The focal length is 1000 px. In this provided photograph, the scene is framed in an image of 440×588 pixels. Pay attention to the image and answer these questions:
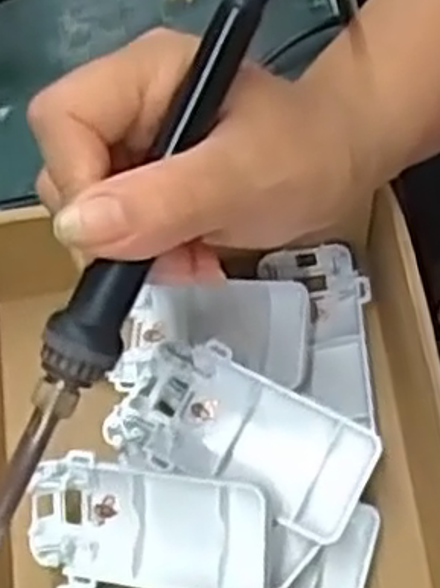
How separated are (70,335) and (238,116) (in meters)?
0.081

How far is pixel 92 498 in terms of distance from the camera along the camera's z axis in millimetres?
387

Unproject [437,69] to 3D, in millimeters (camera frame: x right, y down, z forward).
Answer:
(81, -83, 366)

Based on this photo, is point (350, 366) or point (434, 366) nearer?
point (434, 366)

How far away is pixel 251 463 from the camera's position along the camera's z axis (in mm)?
382

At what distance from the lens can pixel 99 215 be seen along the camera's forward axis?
273 millimetres

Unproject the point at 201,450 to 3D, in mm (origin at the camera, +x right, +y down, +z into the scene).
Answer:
(-7, 61, 387)

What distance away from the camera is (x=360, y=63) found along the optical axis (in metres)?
0.352

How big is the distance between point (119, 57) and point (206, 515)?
172mm

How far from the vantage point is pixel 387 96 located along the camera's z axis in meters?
0.349

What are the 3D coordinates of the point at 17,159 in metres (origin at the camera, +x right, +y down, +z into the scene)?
(-0.096, -0.064, 0.483)

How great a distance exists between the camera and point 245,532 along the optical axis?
35.2 cm

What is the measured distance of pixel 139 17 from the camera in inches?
19.87

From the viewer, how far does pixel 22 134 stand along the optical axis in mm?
490

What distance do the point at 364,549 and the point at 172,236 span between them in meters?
0.170

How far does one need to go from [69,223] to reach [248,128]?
6.2 cm

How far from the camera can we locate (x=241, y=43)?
289 millimetres

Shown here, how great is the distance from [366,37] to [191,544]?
19.8 centimetres

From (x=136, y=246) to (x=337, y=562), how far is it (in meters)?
0.171
